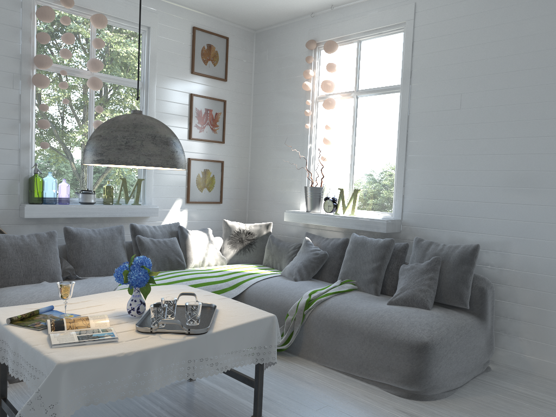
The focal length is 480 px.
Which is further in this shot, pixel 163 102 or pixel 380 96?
pixel 163 102

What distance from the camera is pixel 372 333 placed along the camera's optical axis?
379 centimetres

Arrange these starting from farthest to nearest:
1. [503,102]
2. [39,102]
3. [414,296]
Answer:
[39,102], [503,102], [414,296]

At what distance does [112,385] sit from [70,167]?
359 centimetres

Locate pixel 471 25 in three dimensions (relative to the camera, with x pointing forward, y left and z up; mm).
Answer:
(4586, -1844, 1829)

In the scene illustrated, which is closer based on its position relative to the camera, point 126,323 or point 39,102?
point 126,323

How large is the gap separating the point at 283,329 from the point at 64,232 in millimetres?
2358

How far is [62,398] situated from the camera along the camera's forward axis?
2.04m

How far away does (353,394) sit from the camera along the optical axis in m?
3.58

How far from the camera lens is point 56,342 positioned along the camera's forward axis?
2.26 metres

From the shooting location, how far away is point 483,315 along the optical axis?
4121 mm

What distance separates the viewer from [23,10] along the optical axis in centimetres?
470

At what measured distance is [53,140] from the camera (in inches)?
199

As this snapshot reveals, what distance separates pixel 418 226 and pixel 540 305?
134 cm

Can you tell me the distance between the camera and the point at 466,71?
4.62 meters

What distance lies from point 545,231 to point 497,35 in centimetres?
184

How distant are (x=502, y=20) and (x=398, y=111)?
1290 millimetres

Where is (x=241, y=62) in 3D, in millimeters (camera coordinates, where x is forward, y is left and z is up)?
(6649, 506, 2142)

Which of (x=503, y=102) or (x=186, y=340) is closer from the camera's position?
(x=186, y=340)

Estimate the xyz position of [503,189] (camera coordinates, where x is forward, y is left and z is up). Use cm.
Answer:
(439, -206, 26)

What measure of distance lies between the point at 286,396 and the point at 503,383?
1821 mm

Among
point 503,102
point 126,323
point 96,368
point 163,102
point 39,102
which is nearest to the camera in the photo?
point 96,368

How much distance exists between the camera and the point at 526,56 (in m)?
4.24
